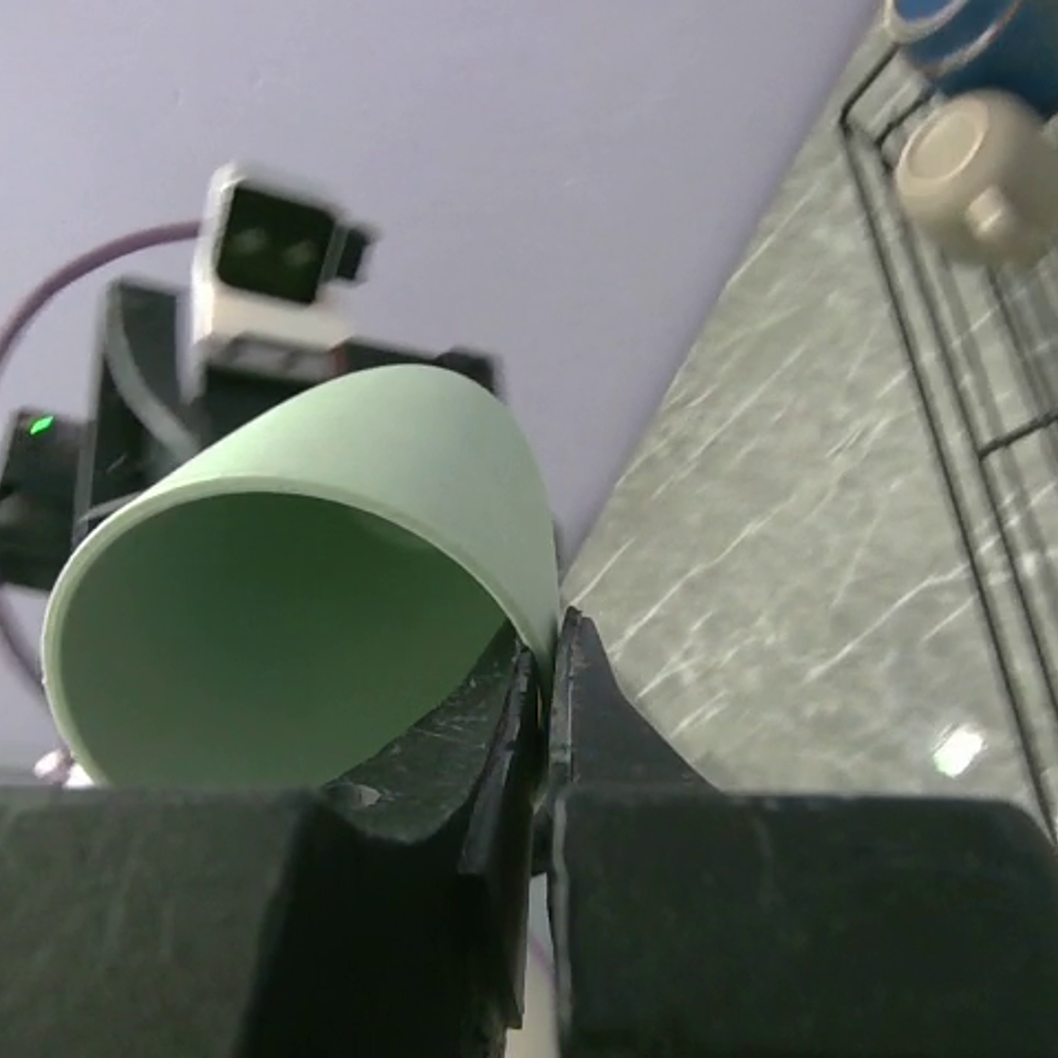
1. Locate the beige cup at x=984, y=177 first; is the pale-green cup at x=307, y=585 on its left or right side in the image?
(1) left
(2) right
(1)
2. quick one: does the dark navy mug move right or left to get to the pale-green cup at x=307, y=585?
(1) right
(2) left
(2)
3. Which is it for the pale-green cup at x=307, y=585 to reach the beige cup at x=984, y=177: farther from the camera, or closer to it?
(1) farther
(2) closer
(1)
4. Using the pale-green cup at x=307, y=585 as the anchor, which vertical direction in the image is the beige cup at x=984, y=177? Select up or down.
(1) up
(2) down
(1)
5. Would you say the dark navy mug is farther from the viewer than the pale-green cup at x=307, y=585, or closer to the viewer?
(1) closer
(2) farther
(2)
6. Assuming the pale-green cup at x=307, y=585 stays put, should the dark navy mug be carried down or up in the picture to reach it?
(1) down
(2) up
(1)
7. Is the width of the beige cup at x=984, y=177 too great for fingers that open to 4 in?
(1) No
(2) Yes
(1)
